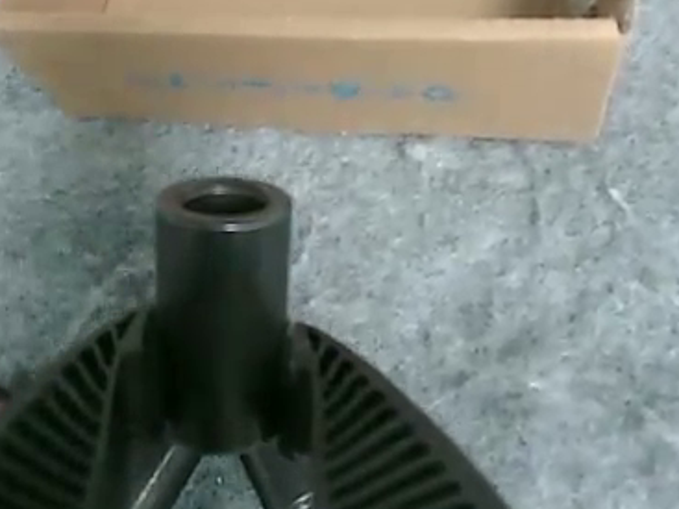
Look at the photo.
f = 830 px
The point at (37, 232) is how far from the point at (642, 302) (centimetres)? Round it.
16 cm

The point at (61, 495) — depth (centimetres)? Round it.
9 cm

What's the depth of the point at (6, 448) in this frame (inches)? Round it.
4 in

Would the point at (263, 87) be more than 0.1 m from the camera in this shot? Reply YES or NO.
YES

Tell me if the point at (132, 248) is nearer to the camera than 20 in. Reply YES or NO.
YES

